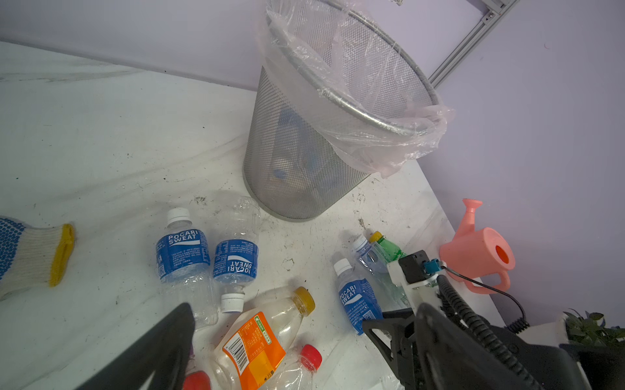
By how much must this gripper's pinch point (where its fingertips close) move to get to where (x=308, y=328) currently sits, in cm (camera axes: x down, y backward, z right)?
(16.3, -27.2, 0.3)

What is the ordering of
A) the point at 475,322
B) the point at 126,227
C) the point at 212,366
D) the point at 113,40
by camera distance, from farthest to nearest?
the point at 113,40
the point at 126,227
the point at 212,366
the point at 475,322

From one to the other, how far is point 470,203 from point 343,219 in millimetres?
341

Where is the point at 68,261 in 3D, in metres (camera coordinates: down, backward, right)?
(0.086, -0.287, -0.312)

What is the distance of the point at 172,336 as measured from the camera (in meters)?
0.079

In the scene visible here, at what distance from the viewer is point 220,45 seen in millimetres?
515

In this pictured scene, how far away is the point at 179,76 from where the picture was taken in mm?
540

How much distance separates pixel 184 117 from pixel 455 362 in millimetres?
539

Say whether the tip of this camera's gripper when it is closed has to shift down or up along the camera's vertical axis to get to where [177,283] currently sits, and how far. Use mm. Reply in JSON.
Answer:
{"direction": "down", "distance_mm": 58}

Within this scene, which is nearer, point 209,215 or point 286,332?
point 286,332

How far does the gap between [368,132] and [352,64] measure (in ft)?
0.788

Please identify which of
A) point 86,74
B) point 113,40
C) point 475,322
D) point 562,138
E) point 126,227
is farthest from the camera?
point 562,138

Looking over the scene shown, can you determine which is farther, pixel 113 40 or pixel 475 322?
pixel 113 40

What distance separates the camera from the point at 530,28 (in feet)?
1.850

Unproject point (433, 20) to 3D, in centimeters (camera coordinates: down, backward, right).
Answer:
(-43.6, -59.8, 34.6)

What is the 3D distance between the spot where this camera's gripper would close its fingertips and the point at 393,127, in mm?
194

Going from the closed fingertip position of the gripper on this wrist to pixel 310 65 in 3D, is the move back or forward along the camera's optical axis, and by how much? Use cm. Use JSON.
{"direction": "forward", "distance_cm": 11.8}

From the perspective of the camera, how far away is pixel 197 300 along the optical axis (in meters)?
0.272

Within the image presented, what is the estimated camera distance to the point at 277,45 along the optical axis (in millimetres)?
219

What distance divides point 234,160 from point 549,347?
0.480 metres

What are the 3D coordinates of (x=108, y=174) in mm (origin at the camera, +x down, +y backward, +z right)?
(-26, -355, -321)

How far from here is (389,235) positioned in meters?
0.547

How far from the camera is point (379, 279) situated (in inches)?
17.87

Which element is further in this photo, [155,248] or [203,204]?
[203,204]

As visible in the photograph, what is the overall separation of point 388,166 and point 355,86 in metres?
0.231

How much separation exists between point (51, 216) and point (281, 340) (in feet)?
1.163

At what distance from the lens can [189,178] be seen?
407 mm
